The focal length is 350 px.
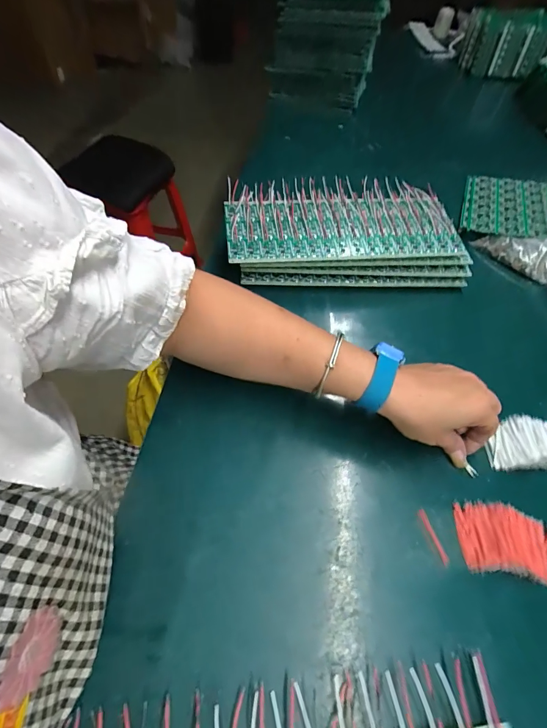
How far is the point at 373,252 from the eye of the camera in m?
0.444

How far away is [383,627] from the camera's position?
0.262 m

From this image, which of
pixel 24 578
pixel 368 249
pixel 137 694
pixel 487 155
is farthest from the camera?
pixel 487 155

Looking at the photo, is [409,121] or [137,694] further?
[409,121]

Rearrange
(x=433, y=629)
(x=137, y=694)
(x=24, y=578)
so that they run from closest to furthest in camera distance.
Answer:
(x=24, y=578), (x=137, y=694), (x=433, y=629)

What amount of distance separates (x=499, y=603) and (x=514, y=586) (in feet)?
0.063

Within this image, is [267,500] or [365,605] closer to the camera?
[365,605]

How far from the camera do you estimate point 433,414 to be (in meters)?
0.287

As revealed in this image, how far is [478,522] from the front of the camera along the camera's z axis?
302 millimetres

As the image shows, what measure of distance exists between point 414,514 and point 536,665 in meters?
0.123

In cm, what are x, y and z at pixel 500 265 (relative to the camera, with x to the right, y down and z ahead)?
(35.3, -15.3, 53.6)

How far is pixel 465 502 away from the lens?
1.032 ft

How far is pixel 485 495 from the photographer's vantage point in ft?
1.058

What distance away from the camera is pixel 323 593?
275 millimetres

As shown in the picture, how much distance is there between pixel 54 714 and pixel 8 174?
0.285m

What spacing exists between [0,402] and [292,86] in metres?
1.136

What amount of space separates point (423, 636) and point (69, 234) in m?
0.359

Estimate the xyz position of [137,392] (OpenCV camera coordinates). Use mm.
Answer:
(-295, 63, 750)

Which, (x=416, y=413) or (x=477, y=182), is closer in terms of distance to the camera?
(x=416, y=413)

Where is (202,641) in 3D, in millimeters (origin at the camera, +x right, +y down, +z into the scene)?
(-53, 206, 256)

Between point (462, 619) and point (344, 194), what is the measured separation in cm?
50.3

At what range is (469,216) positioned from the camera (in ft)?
1.898

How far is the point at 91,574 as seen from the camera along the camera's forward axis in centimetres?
22.2
